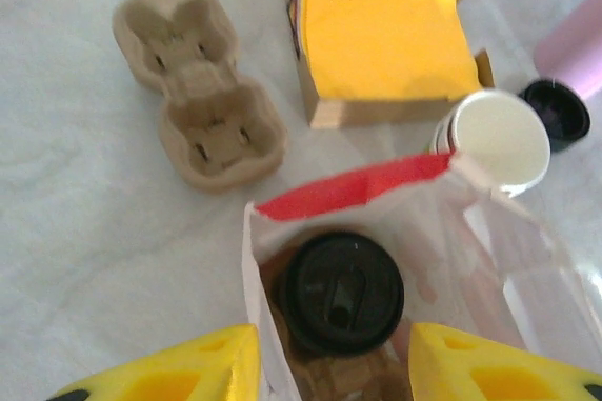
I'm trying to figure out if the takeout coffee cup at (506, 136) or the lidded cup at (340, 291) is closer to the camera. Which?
Between the takeout coffee cup at (506, 136) and the lidded cup at (340, 291), the one that comes first in depth is the lidded cup.

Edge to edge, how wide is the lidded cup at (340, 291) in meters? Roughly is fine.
The estimated width of the lidded cup at (340, 291) is 0.09 meters.

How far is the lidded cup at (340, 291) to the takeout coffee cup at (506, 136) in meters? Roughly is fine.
The distance separating the lidded cup at (340, 291) and the takeout coffee cup at (506, 136) is roughly 0.19 meters.

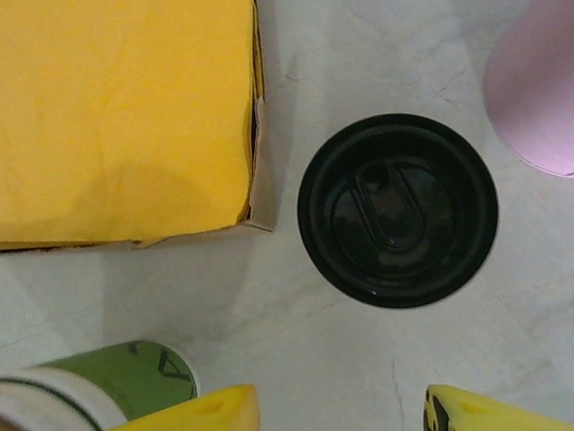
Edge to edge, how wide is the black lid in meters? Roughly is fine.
The estimated width of the black lid is 0.09 meters.

